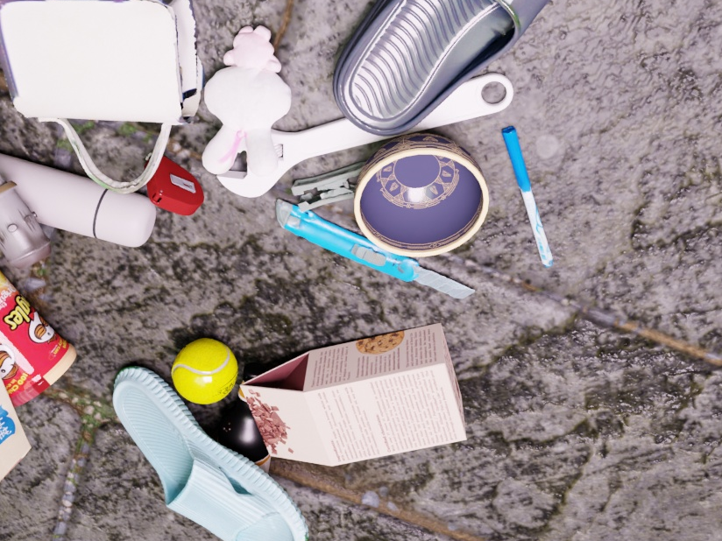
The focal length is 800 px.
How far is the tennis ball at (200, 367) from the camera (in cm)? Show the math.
Edges: (204, 337), (204, 404)
Physical size parallel to the image plane ≈ 6.8 cm
Apparent size = 404 - 337 = 67 px
Depth = focal length × physical size / apparent size = 800 × 6.8 / 67 = 81.2 cm
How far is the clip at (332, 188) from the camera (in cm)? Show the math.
Edges: (290, 188), (362, 168)
Physical size parallel to the image plane ≈ 6.7 cm
Apparent size = √((362 - 290)² + (188 - 168)²) = 75 px
Depth = focal length × physical size / apparent size = 800 × 6.7 / 75 = 71.5 cm
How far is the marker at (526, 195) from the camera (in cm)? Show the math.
Edges: (507, 126), (548, 266)
Physical size parallel to the image plane ≈ 13.1 cm
Apparent size = √((548 - 507)² + (266 - 126)²) = 146 px
Depth = focal length × physical size / apparent size = 800 × 13.1 / 146 = 71.8 cm
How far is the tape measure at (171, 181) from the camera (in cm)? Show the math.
Edges: (153, 175), (199, 207)
Physical size parallel to the image plane ≈ 5.1 cm
Apparent size = √((199 - 153)² + (207 - 175)²) = 56 px
Depth = focal length × physical size / apparent size = 800 × 5.1 / 56 = 72.9 cm
